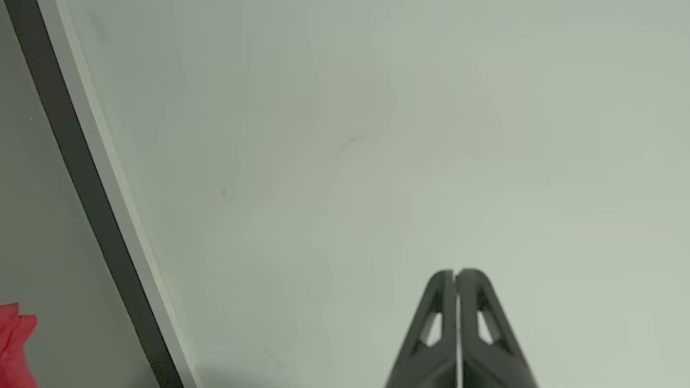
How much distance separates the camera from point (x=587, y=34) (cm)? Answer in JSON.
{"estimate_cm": 48.1}

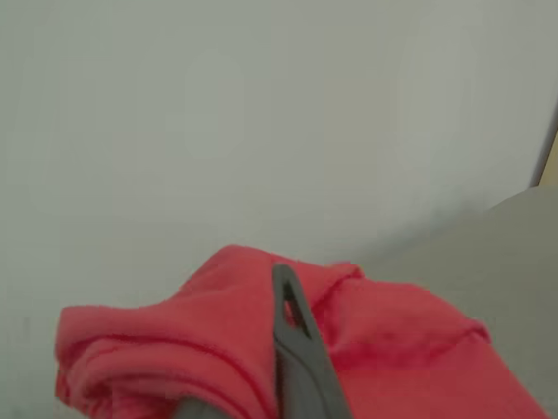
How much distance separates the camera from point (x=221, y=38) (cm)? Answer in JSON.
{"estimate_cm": 35.2}

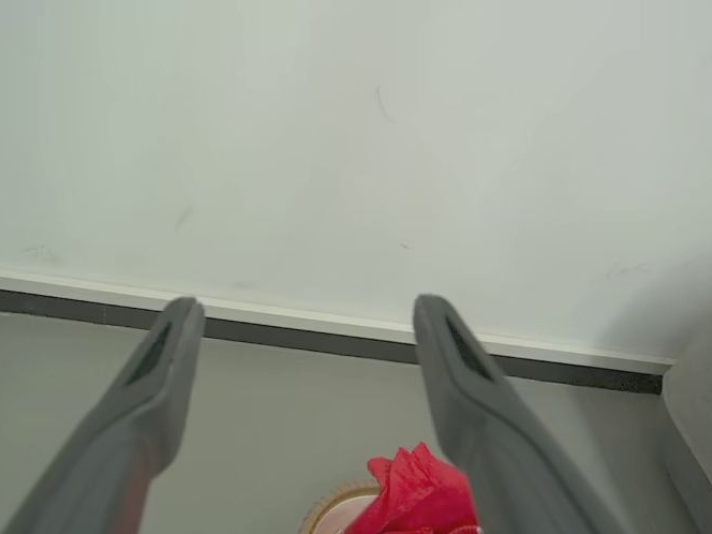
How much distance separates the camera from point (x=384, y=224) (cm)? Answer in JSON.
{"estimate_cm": 66.6}

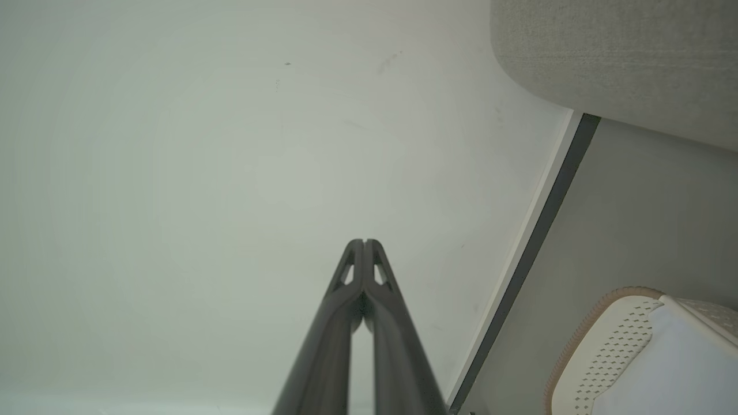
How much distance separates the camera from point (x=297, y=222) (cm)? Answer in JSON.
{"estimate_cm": 61.0}

